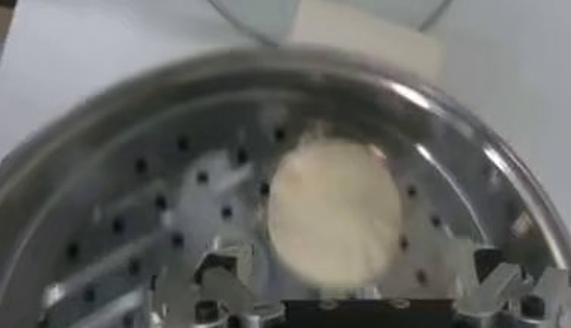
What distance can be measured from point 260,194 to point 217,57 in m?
0.096

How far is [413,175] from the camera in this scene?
0.900 feet

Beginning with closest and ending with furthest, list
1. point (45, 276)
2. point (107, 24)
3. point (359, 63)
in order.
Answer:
1. point (359, 63)
2. point (45, 276)
3. point (107, 24)

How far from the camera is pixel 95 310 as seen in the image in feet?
0.869

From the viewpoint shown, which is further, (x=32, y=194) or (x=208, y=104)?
(x=208, y=104)

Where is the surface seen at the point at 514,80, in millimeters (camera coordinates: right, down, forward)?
(211, -76, 436)

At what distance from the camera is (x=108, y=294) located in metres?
0.266

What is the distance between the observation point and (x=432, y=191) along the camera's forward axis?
0.274 m

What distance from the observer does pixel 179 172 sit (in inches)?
10.82

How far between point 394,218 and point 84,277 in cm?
16.4

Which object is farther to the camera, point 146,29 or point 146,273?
point 146,29

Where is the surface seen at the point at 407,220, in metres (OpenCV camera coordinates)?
(0.070, 0.032, 0.282)

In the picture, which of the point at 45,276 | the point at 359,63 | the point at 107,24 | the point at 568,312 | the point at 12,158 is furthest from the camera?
the point at 107,24

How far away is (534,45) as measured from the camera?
441mm

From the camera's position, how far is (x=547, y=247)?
9.06 inches

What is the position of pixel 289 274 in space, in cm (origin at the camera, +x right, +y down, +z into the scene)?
(0.3, 6.0, 27.6)

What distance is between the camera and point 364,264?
0.268 metres

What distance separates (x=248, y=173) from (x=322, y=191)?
0.139 feet

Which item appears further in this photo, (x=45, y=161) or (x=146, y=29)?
(x=146, y=29)

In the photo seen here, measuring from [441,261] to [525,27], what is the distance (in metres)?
0.277

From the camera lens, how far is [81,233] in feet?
0.875

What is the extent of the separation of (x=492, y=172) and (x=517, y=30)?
275mm

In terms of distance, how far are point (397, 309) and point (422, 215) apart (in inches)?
5.21
